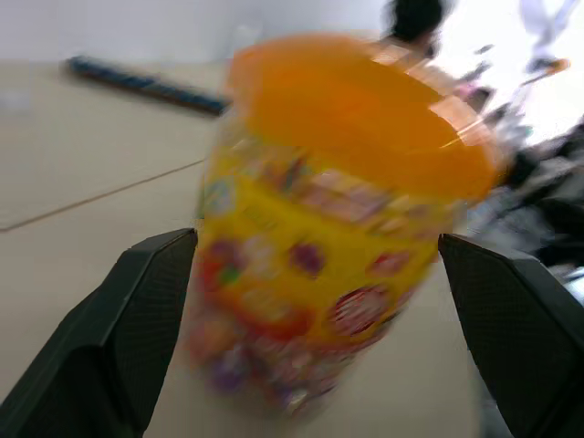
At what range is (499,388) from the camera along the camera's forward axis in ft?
0.24

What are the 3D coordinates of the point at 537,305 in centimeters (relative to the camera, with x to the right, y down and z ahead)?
(4.4, 1.5, 6.3)

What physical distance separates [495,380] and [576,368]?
0.074 feet

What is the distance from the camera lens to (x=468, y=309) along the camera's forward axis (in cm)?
8.8

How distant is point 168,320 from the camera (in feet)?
0.26

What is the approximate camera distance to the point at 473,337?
0.281 feet

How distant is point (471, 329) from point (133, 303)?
7.6cm

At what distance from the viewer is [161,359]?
7.5 cm

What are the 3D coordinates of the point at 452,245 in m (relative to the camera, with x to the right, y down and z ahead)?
(0.045, 0.007, 0.099)

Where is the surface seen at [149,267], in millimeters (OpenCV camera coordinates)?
(-28, 9, 70)

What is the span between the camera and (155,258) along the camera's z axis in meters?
0.07

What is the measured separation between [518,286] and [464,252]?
24 mm

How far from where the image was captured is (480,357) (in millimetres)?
81

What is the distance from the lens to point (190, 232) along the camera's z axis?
10.1 centimetres

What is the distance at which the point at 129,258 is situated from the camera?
0.237ft
